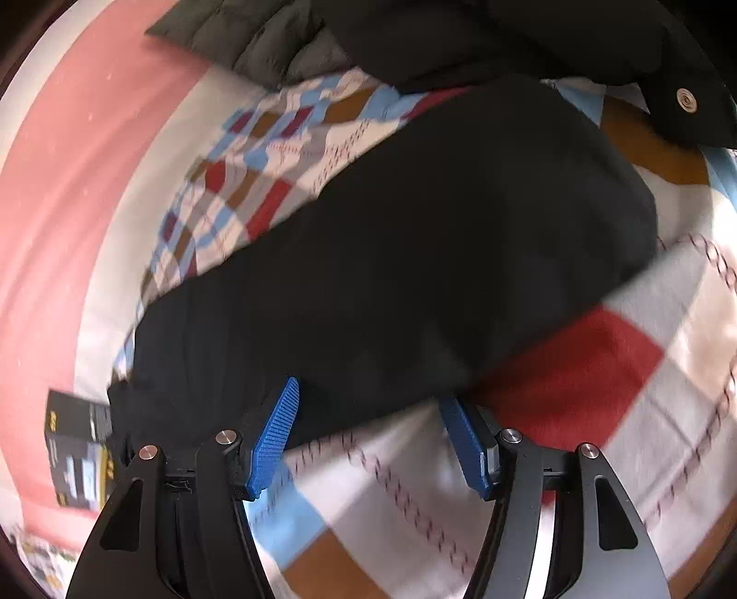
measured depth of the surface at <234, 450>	6.4 centimeters
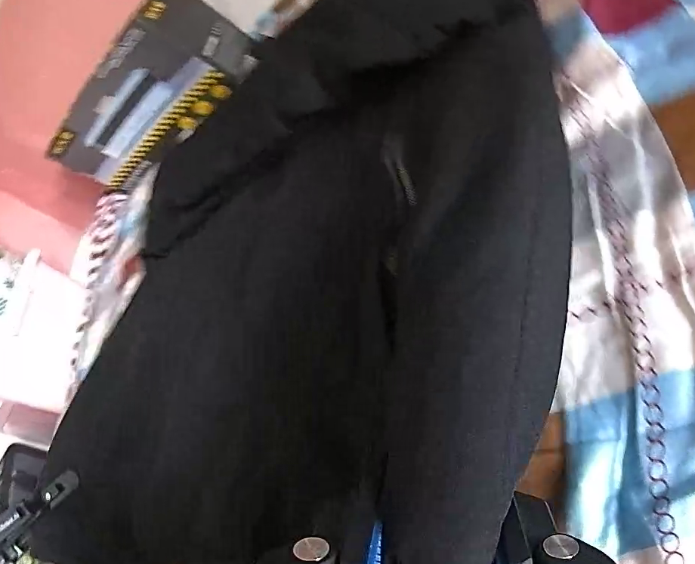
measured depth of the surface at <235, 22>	86.2 centimeters
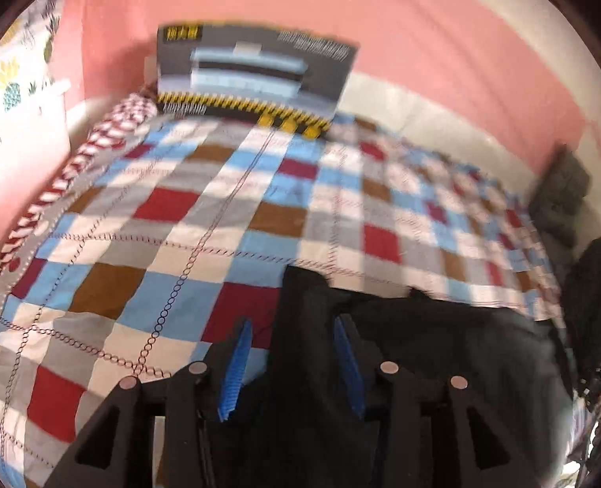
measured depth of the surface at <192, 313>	20.8 centimeters
